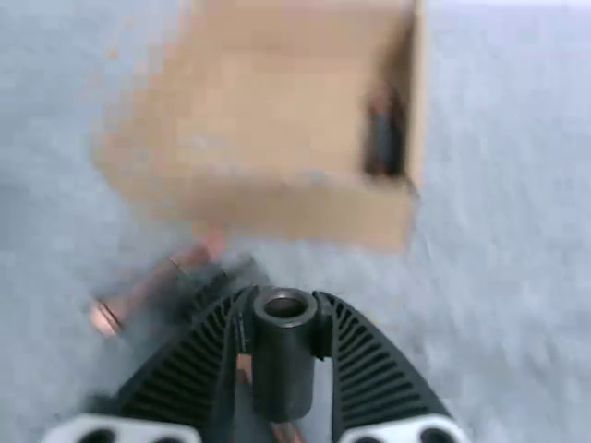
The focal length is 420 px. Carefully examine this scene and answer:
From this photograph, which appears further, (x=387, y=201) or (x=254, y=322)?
(x=387, y=201)

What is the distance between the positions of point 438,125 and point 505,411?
16.9 centimetres

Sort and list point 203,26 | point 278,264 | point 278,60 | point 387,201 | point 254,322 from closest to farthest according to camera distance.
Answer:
point 254,322 < point 387,201 < point 278,264 < point 203,26 < point 278,60

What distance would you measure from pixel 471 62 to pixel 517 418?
23.7 centimetres

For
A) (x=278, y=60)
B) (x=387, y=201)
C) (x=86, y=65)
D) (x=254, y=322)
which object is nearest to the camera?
(x=254, y=322)

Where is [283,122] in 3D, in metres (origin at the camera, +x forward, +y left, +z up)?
(0.276, 0.016, 0.066)

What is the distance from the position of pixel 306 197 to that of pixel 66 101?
238mm

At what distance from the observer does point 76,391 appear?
183 mm

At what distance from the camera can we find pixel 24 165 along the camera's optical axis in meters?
0.277

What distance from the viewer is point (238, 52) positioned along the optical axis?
0.311m

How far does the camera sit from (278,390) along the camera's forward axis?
0.394 feet

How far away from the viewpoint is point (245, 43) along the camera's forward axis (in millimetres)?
304

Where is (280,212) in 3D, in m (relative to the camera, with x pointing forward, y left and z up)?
(0.199, 0.013, 0.004)

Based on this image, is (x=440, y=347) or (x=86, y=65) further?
(x=86, y=65)

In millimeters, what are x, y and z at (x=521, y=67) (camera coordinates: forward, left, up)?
(290, -148, 107)

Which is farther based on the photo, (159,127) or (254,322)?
(159,127)

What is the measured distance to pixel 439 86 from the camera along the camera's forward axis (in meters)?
0.287

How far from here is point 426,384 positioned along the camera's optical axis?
0.286ft

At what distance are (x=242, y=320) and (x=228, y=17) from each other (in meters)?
0.246

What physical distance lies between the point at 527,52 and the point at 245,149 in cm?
21.5

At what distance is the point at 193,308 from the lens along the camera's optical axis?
0.631 ft

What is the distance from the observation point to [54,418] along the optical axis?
177 millimetres

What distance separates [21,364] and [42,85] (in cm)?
23.8
